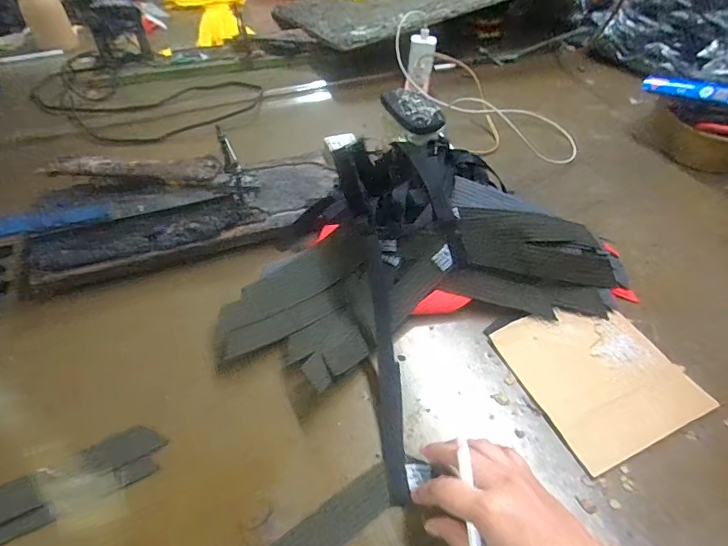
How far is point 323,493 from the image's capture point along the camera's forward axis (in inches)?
14.05

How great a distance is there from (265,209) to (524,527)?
439mm

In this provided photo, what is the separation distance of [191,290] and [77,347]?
12.4 cm

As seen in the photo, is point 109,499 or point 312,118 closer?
point 109,499

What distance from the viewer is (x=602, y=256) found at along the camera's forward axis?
0.499 meters

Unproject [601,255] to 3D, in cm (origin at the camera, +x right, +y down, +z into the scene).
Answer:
(27.8, -2.1, 49.9)

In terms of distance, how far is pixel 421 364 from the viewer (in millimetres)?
440

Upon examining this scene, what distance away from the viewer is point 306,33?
941 mm

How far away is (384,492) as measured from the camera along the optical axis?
0.355 metres

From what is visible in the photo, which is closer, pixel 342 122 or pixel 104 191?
pixel 104 191

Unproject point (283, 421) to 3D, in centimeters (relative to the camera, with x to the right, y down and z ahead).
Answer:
(-7.4, 13.7, 39.9)

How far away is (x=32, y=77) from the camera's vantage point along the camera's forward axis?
85.0 cm

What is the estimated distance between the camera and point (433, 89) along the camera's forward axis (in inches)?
36.25

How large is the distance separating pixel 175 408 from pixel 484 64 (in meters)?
0.963

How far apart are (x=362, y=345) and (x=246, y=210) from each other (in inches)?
9.08

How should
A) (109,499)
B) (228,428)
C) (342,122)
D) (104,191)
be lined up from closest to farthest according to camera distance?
(109,499) < (228,428) < (104,191) < (342,122)

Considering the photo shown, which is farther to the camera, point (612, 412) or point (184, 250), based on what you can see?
point (184, 250)

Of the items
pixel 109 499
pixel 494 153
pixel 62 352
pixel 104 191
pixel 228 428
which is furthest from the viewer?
pixel 494 153

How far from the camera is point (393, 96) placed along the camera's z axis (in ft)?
1.890

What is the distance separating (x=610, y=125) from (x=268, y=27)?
37.18 inches

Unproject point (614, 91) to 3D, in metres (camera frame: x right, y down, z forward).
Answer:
(0.559, -0.405, 0.950)

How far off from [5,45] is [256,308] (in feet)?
3.671

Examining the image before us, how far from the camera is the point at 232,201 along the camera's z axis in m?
0.537
